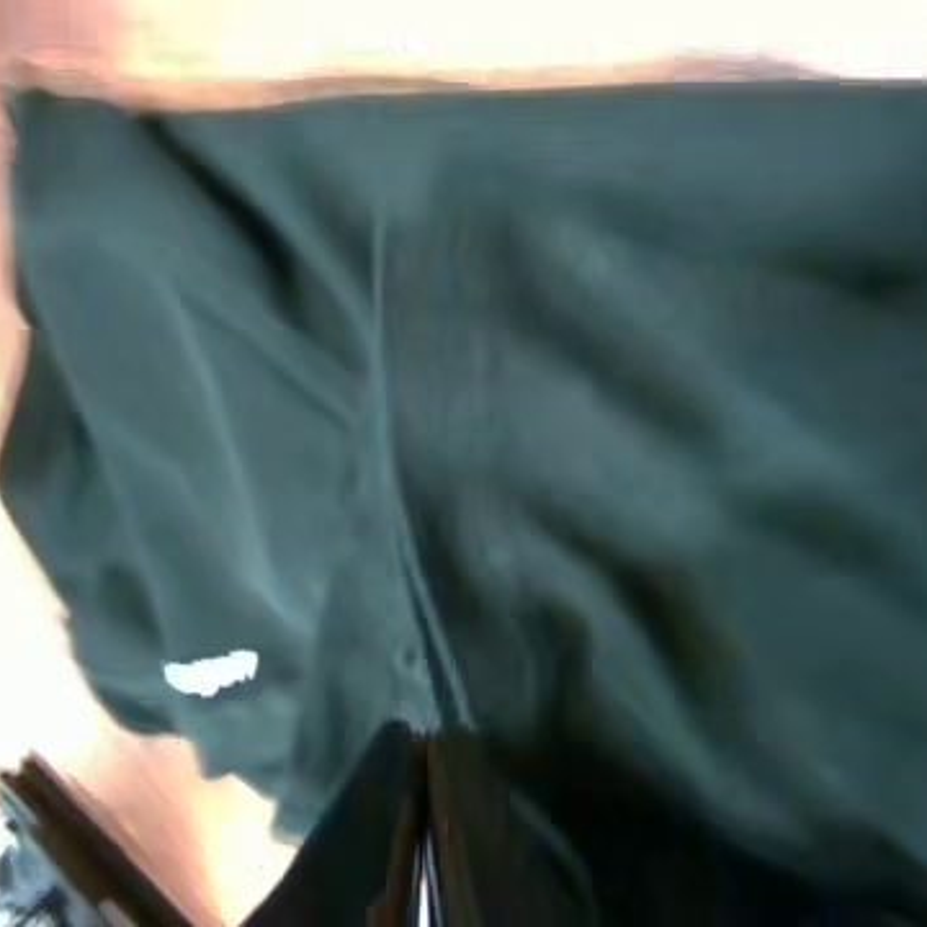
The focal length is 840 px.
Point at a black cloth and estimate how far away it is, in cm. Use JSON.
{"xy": [711, 387], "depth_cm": 14.8}
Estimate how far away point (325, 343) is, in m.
0.191
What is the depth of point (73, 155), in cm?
22.2
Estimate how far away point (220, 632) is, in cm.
25.2
